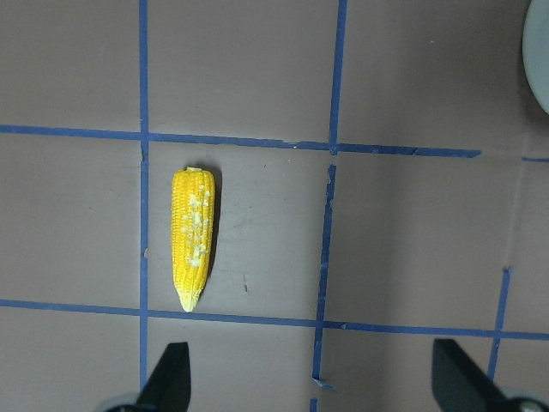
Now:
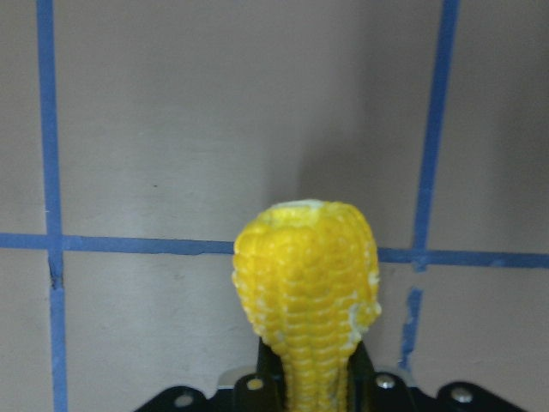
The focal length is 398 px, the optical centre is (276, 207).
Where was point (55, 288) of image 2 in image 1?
[143, 161]
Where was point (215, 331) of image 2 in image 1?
[226, 186]
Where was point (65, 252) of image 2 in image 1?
[149, 142]
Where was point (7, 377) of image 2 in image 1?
[115, 211]
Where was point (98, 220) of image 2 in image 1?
[167, 124]
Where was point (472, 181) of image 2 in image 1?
[359, 106]
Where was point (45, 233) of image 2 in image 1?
[139, 131]
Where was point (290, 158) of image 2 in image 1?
[265, 93]
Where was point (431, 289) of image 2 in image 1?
[340, 165]
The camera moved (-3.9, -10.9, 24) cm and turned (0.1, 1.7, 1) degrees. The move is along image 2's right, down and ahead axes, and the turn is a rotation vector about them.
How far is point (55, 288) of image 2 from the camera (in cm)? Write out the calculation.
In image 1: (143, 161)
Lens distortion: small
Corrected for the turn = (143, 161) rotated by (-0.1, -1.7, -1) degrees = (129, 164)
Disparity in y = 164 - 288 = -124 px
Pixels from centre = 164 - 207 = -43 px
Depth = (focal length * move down - pixels from centre * move ahead) / disparity = (398 * (-10.9) - (-43) * 24) / (-124) = (-4338.2 - (-1032)) / (-124) = -3306.2 / (-124) = 26.7 cm
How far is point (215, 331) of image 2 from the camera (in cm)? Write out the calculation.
In image 1: (226, 186)
Lens distortion: small
Corrected for the turn = (226, 186) rotated by (-0.1, -1.7, -1) degrees = (214, 188)
Disparity in y = 188 - 331 = -143 px
Pixels from centre = 188 - 207 = -19 px
Depth = (focal length * move down - pixels from centre * move ahead) / disparity = (398 * (-10.9) - (-19) * 24) / (-143) = (-4338.2 - (-456)) / (-143) = -3882.2 / (-143) = 27.1 cm
